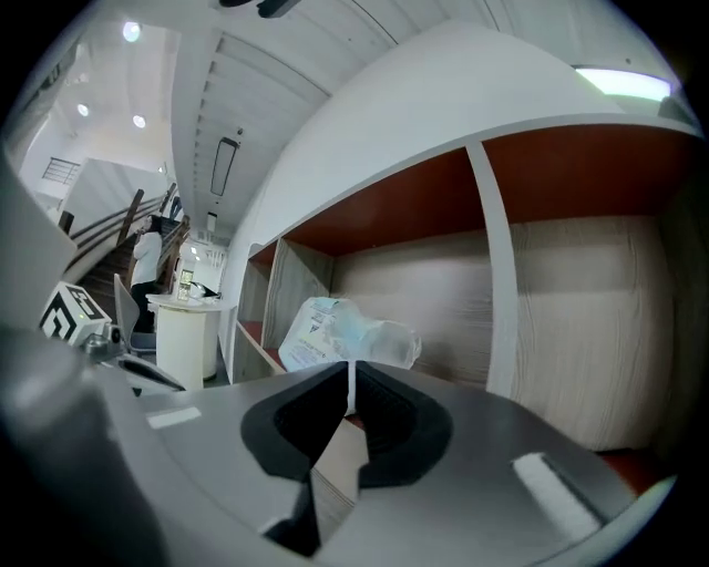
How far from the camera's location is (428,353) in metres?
0.201

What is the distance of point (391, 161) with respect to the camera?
31.8cm

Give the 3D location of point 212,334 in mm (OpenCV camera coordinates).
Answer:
(-1095, 408, 1026)

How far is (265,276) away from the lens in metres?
0.537

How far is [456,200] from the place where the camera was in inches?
5.71

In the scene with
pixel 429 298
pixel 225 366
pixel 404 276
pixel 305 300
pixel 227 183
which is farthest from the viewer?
pixel 227 183

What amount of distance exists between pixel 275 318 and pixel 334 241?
171 mm

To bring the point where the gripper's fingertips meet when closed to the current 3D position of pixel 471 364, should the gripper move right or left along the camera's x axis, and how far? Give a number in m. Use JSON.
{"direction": "right", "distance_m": 0.143}

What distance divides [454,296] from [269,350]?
291mm

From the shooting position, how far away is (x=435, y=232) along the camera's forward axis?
0.213m

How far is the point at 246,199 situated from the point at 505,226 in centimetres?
350.1

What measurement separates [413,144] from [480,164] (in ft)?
0.993

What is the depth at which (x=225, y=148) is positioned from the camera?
3.810ft

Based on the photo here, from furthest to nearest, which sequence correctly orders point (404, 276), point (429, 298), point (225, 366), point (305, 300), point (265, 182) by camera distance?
1. point (265, 182)
2. point (225, 366)
3. point (305, 300)
4. point (404, 276)
5. point (429, 298)

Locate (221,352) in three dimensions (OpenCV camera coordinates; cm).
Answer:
(-166.3, 88.1, 166.6)

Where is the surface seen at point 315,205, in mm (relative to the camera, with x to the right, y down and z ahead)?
(-133, -258, 526)

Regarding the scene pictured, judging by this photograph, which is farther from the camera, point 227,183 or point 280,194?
point 227,183

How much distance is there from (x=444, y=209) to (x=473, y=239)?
0.064m

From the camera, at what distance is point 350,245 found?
0.992 ft

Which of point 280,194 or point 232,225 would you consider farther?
point 232,225

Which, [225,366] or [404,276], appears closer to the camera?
[404,276]

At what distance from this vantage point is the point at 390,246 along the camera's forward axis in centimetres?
27.7

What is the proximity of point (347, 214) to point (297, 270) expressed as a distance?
158 mm

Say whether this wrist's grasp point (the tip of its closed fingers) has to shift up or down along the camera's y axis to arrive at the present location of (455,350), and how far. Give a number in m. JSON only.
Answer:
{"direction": "down", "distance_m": 0.031}

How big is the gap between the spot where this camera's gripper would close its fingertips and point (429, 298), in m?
0.157

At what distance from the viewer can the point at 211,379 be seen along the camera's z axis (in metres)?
1.120

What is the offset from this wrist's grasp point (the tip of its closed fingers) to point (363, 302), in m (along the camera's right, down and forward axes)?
(0.023, -0.016, 0.188)
